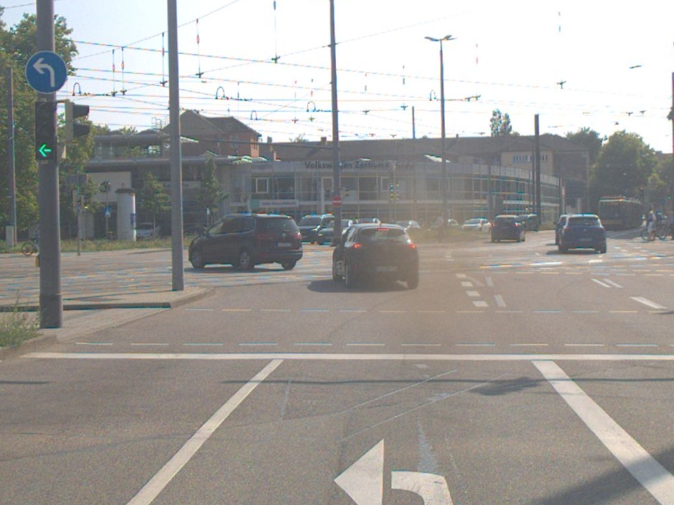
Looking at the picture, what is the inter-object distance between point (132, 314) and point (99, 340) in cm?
390

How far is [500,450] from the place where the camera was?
8094mm

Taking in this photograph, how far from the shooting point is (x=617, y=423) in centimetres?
911

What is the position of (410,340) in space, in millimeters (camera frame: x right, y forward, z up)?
(959, 15368, -1109)

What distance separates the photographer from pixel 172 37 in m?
23.9

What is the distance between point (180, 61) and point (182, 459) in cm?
1754

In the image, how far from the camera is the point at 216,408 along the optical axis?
946 cm

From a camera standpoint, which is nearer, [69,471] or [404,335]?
[69,471]

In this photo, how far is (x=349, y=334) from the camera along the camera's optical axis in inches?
623

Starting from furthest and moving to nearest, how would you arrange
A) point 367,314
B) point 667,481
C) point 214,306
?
point 214,306 → point 367,314 → point 667,481

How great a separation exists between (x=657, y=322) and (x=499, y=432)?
10.5m

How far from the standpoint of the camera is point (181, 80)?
2400 cm

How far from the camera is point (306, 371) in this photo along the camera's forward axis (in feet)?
38.8

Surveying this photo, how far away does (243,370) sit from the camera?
467 inches

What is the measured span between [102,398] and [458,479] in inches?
157

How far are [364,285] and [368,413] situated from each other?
18.2 meters

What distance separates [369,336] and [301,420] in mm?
6791

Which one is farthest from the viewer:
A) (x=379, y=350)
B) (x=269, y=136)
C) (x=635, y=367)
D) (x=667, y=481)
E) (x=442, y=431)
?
(x=269, y=136)

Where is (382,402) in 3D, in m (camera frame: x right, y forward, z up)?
(0.39, 9.95, -1.22)

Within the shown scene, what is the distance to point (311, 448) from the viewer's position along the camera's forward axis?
7899 millimetres

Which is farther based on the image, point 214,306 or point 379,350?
point 214,306

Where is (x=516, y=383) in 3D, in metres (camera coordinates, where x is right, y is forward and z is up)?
(1.72, 11.17, -1.20)

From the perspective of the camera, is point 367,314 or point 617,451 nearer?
point 617,451
